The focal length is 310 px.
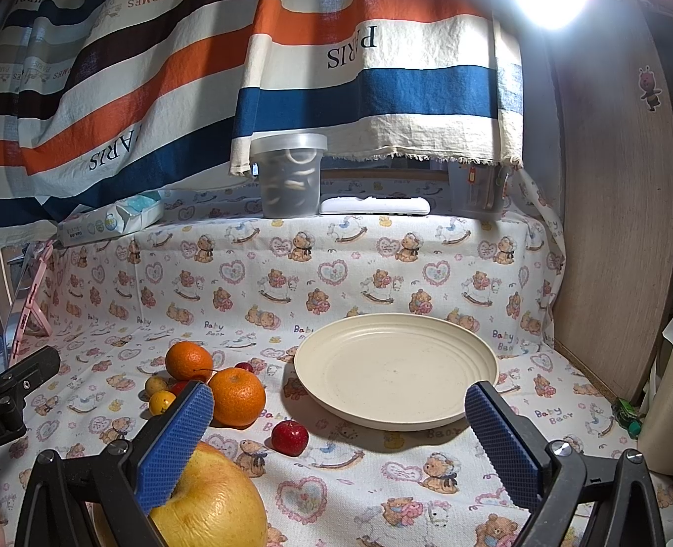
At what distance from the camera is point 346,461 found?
18.4 centimetres

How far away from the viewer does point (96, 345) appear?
13.24 inches

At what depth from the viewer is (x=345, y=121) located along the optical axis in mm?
395

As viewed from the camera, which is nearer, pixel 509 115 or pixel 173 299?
pixel 509 115

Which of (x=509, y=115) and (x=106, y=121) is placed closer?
(x=509, y=115)

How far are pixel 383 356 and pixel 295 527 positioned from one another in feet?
0.679

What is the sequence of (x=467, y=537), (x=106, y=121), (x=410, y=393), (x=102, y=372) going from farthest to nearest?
(x=106, y=121), (x=102, y=372), (x=410, y=393), (x=467, y=537)

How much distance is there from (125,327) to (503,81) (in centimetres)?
62.1

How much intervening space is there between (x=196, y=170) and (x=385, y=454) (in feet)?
1.438

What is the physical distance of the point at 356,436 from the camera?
0.203 meters

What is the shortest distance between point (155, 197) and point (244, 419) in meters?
0.424

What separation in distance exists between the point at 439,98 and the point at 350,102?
0.131 metres

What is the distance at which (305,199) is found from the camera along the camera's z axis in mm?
382

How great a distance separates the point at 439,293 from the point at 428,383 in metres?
0.145

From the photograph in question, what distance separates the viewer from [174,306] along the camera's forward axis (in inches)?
15.89

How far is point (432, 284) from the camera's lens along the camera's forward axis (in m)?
0.378

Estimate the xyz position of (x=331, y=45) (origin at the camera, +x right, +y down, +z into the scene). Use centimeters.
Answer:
(-0.9, -35.1, 36.9)

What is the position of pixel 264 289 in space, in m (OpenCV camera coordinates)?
(-0.094, 0.020, 0.390)

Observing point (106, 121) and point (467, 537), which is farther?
point (106, 121)

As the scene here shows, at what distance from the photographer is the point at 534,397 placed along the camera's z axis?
238 millimetres

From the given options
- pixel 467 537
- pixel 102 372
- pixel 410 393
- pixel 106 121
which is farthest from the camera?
pixel 106 121

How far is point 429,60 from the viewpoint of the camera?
28.7cm

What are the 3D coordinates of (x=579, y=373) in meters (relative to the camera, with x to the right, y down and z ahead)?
(0.293, 0.113, 0.263)
